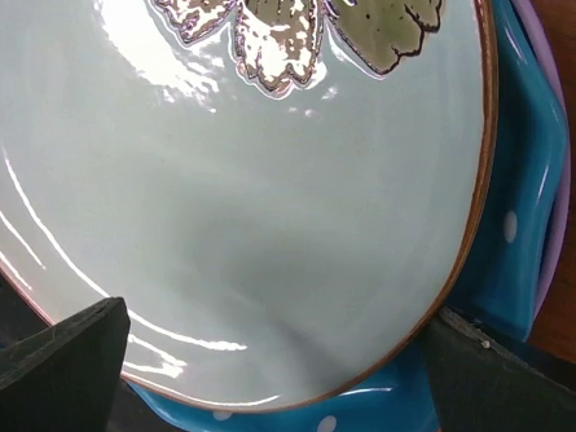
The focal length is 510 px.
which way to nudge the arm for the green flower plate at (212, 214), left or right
left
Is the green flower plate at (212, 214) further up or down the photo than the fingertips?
up
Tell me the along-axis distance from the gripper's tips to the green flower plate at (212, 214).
1.3 in
